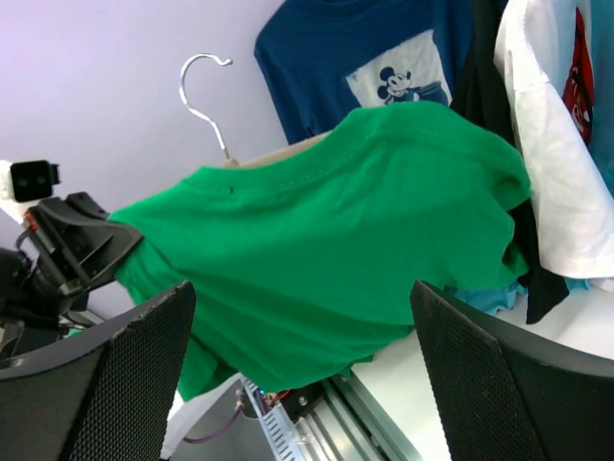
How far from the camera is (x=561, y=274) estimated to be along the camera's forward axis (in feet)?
1.270

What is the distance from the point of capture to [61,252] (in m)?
0.394

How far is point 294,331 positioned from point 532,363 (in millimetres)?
353

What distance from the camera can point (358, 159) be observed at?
0.273 m

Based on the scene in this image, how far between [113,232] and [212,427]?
1.531ft

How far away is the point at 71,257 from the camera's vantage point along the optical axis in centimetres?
39.2

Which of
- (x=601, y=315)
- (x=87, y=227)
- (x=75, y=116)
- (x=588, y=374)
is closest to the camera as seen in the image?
(x=588, y=374)

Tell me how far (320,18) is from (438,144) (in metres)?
0.539

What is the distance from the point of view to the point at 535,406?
0.226 feet

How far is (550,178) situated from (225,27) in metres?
0.618

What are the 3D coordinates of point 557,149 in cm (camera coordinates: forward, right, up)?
(32.0, 20.5, 6.6)

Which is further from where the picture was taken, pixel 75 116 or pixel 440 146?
pixel 75 116

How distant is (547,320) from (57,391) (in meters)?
0.572

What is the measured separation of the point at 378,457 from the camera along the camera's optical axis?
50.3 centimetres

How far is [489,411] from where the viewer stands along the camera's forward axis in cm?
8.6

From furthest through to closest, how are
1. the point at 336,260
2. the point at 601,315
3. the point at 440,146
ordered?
the point at 601,315 → the point at 336,260 → the point at 440,146

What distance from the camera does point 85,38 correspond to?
0.644 metres

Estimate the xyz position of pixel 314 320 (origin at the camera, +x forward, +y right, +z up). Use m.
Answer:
(0.402, 0.007, -0.092)

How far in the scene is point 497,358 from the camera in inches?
3.26

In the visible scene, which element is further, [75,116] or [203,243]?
[75,116]

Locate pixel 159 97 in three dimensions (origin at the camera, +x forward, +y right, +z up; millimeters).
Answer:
(721, -271, 244)

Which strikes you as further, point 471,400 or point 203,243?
point 203,243

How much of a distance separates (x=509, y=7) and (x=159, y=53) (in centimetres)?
58.7
